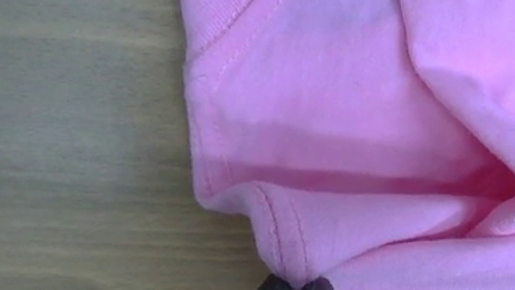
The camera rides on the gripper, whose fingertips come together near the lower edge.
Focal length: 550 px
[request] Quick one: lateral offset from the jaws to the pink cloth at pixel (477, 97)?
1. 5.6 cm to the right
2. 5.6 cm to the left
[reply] 1
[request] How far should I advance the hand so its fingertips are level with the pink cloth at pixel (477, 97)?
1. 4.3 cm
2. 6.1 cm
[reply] 2
